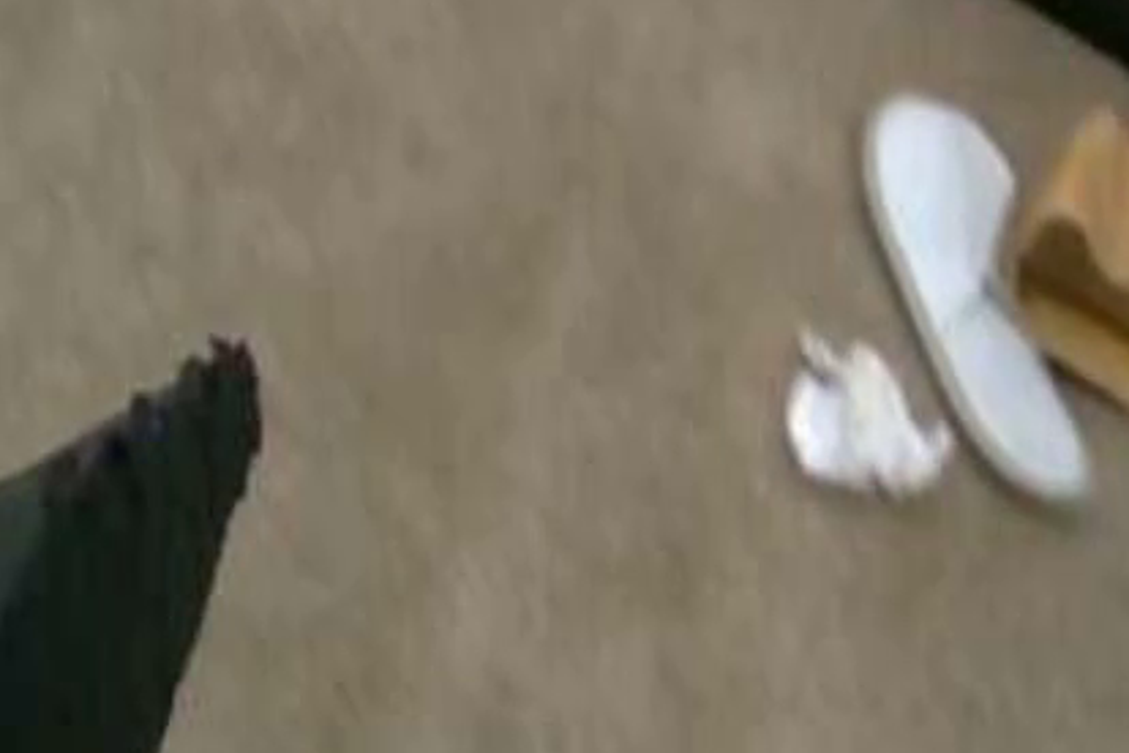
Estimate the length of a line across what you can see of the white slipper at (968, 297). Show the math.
Real size ≈ 24.9 cm
Opposite edges: (916, 98), (1019, 488)
Apparent size = √((1019 - 916)² + (488 - 98)²) = 403 px
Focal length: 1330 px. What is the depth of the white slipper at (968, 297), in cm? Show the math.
Distance from the camera = focal length · real size / apparent size = 1330 · 24.9 / 403 = 82.2 cm
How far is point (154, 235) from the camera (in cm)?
63.8
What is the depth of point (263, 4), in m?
0.764
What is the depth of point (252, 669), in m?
0.536
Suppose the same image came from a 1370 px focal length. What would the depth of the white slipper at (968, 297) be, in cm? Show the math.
Distance from the camera = focal length · real size / apparent size = 1370 · 24.9 / 403 = 84.6 cm
